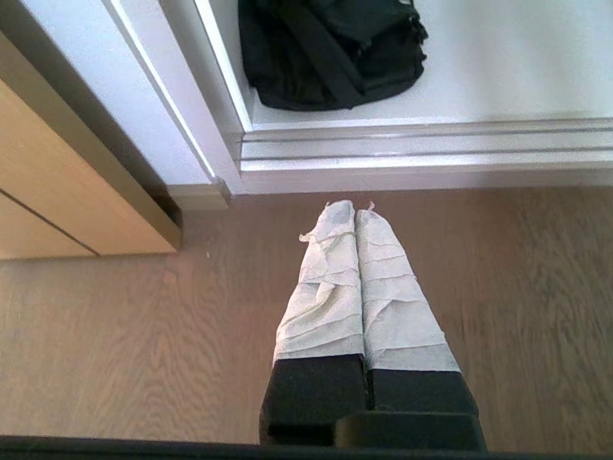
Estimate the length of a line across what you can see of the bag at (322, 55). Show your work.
Physical span ≈ 34.9 cm
Edge pixels: (241, 55), (425, 55)
Span in pixels = 425 - 241 = 184 px
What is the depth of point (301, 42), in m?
0.696
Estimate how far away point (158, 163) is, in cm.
69.6
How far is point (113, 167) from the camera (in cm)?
55.4
